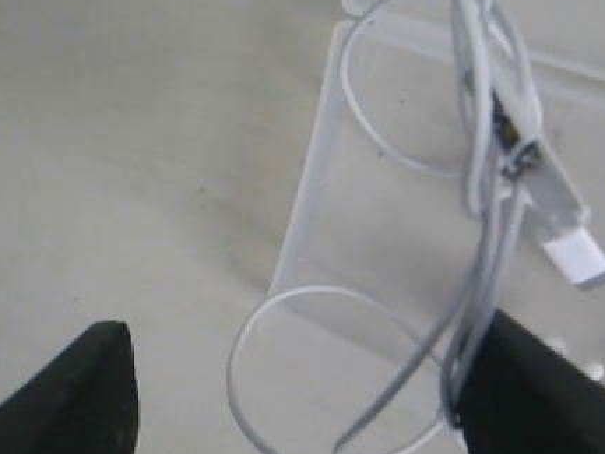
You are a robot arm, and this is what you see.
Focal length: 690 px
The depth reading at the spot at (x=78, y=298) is 26.2 cm.
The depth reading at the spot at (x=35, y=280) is 27.1 cm.
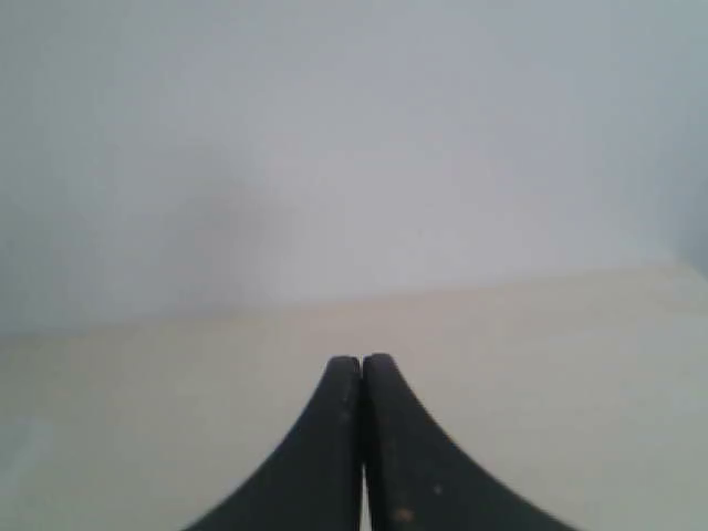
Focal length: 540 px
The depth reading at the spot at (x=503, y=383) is 50.3 cm.
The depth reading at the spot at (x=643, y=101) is 55.7 cm.
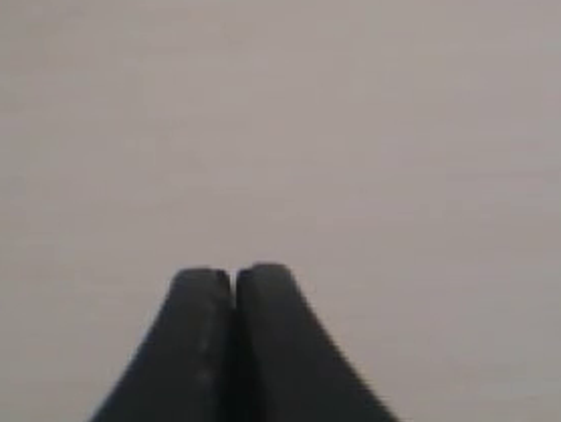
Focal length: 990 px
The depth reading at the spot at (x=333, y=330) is 39.7 cm.
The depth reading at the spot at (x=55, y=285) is 42.6 cm.
